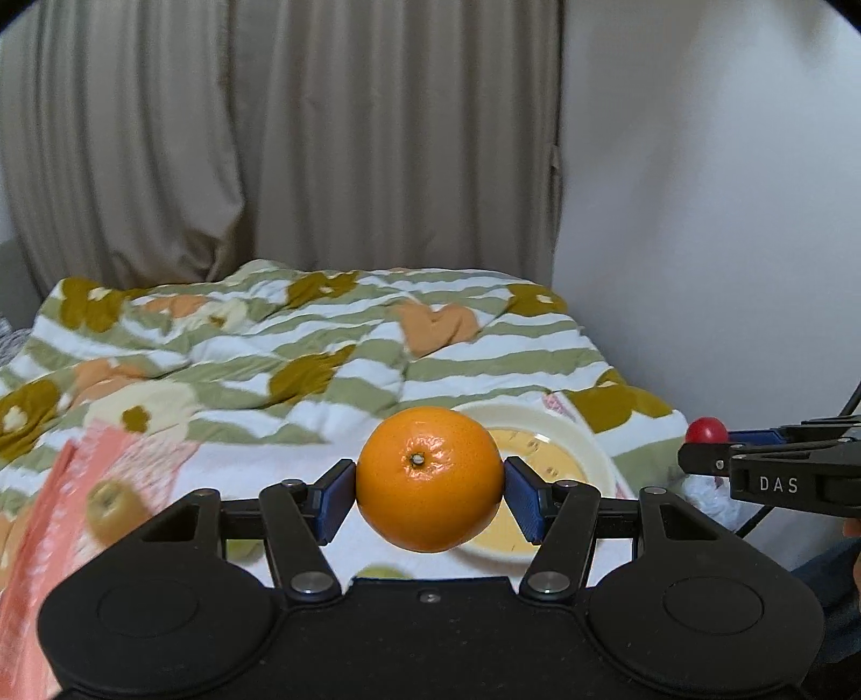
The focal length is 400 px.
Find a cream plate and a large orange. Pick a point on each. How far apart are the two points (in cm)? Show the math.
Cream plate: at (551, 443), depth ~ 43.1 cm
Large orange: at (429, 470), depth ~ 13.1 cm
Gap in the image plane ~ 14.2 cm
Depth gap = 43.1 - 13.1 = 30.0 cm
Straight-line distance = sqrt(gap in the image plane**2 + depth gap**2) = sqrt(14.2**2 + 30.0**2) = 33.2 cm
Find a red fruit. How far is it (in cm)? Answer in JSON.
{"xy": [704, 428], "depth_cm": 20.1}
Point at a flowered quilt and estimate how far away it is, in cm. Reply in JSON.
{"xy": [273, 353], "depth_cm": 88.4}
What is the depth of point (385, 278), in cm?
125.7
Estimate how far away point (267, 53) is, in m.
0.910
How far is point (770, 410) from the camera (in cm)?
57.9
